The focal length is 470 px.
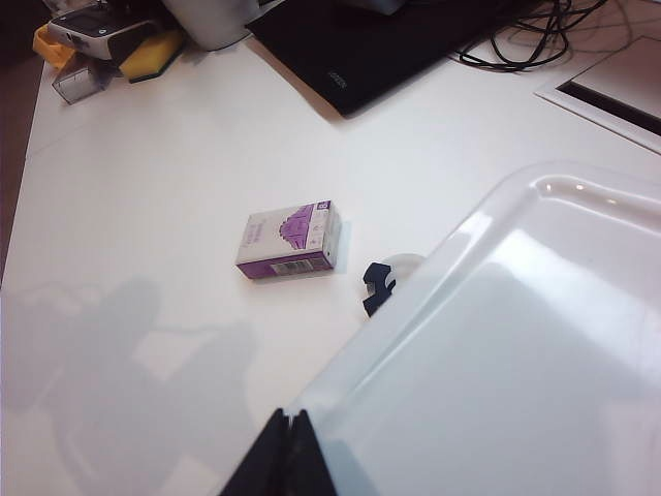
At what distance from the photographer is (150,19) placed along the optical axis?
82.7 cm

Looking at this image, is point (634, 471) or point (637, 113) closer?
point (634, 471)

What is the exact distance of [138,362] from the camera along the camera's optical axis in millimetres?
365

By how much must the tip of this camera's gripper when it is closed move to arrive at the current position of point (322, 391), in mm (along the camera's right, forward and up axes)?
(1, 190, -51)

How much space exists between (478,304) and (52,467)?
0.312m

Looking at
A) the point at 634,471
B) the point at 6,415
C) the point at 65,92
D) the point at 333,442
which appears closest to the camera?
the point at 634,471

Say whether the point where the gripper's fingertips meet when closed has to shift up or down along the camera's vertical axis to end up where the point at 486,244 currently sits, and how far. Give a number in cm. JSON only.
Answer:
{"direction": "up", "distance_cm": 3.9}

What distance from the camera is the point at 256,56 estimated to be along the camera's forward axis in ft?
2.224

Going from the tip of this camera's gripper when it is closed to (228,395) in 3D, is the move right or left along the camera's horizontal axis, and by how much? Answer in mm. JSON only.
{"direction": "left", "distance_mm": 63}

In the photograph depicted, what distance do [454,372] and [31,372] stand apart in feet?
1.171

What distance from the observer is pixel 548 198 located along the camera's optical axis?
32.3 cm

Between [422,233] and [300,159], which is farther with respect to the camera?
[300,159]

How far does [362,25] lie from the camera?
1.817 feet

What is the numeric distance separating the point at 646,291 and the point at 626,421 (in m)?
0.075

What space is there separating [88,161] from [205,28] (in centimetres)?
26.7

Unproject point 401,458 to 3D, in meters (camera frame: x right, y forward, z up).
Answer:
(0.034, 0.245, -0.110)

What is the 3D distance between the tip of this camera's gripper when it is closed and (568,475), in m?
0.168

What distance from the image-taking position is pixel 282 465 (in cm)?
8.9

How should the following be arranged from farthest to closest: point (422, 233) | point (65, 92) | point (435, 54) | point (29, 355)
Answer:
1. point (65, 92)
2. point (435, 54)
3. point (29, 355)
4. point (422, 233)

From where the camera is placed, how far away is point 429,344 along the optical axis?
0.920 feet

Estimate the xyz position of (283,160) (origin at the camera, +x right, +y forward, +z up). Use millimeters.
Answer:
(-54, 478, 87)

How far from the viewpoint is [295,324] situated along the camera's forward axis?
33.4cm

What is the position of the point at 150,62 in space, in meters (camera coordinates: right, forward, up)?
(-0.300, 0.762, 0.297)

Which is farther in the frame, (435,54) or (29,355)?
(435,54)

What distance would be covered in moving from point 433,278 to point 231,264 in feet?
0.595

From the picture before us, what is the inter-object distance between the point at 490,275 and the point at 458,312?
33 mm

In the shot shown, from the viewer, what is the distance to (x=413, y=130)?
0.433 m
